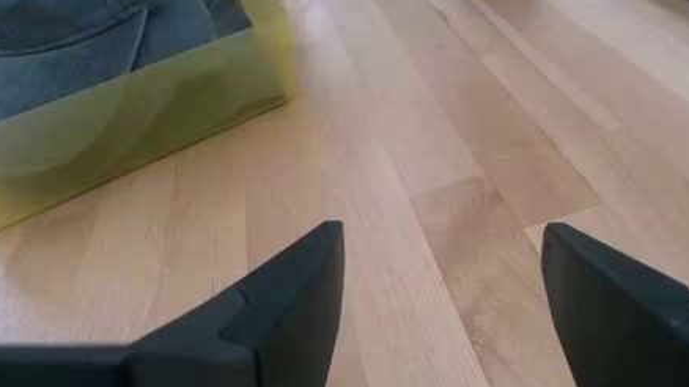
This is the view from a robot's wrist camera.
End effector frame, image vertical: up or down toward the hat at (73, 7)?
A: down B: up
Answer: B
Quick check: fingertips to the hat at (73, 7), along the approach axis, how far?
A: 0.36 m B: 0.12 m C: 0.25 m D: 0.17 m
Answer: C
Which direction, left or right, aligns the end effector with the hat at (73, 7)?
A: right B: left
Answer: B
